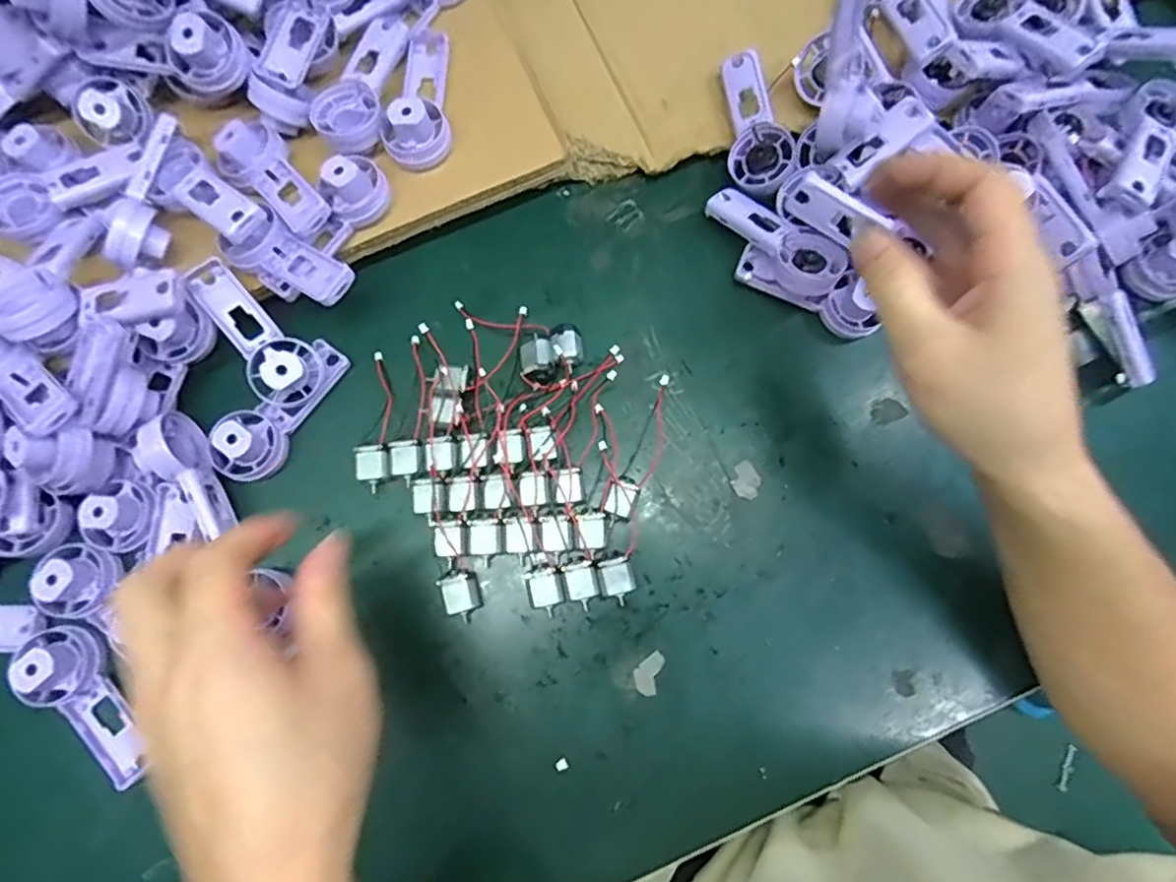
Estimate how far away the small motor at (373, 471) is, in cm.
35.6
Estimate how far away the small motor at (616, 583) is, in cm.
34.3
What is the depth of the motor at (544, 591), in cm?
34.2
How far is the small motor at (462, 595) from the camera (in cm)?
34.4
